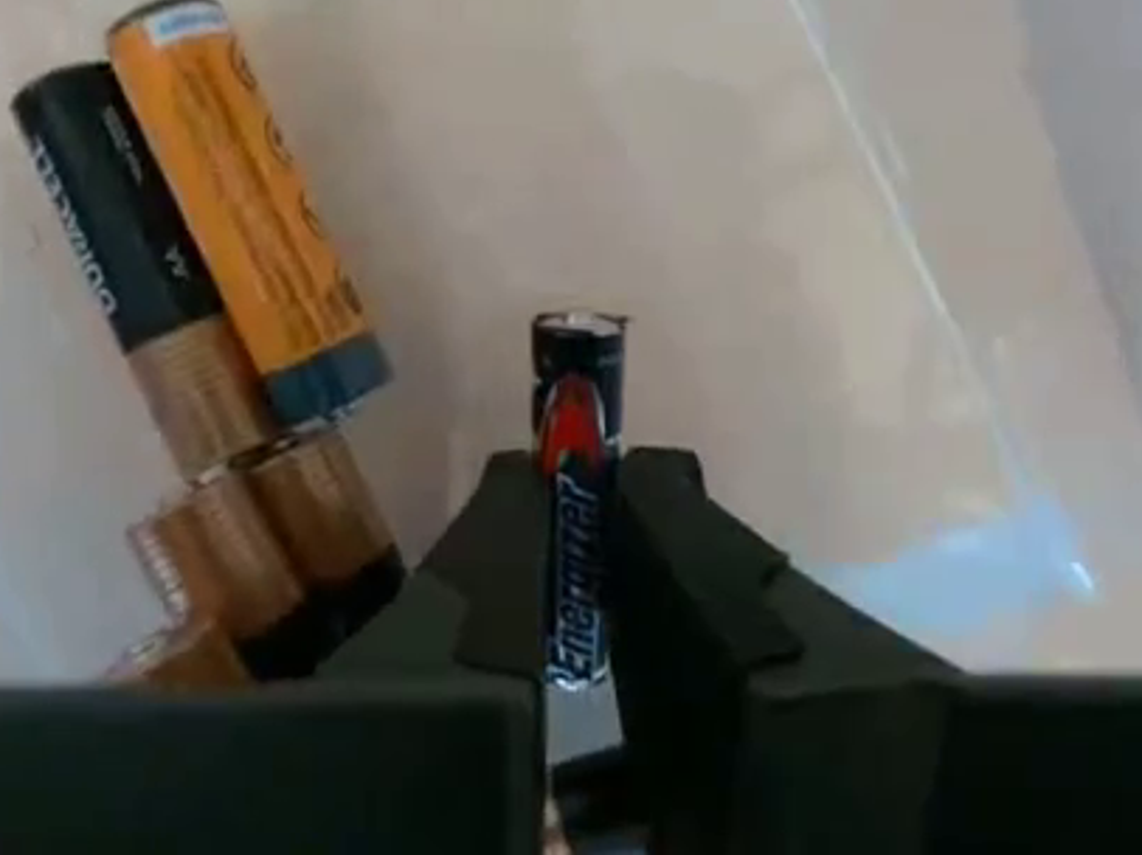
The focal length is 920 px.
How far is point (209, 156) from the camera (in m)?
0.106
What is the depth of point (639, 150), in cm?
14.2
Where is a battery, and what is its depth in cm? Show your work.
Pixel: (175, 54)
Edges: (152, 5), (342, 409)
Size in the image = sqrt((342 - 152)^2 + (409 - 5)^2) = 446 px
True size: about 5.2 cm
Distance = focal length * true size / size in the image = 920 * 5.2 / 446 = 10.7 cm
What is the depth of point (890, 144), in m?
0.149
